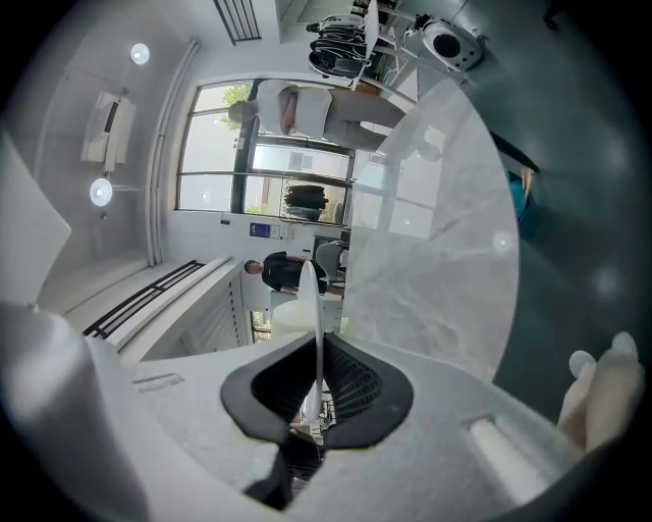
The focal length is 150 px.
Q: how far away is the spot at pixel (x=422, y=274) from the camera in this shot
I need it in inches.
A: Around 11.5 inches.
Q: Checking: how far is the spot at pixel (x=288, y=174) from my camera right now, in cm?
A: Looks like 319.5 centimeters.
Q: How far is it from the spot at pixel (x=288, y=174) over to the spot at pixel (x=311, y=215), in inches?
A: Around 44.8 inches.
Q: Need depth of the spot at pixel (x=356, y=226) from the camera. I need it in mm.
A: About 721 millimeters.
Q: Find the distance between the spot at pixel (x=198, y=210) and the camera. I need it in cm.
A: 316.9 centimeters or so.
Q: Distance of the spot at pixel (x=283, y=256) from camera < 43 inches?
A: No.
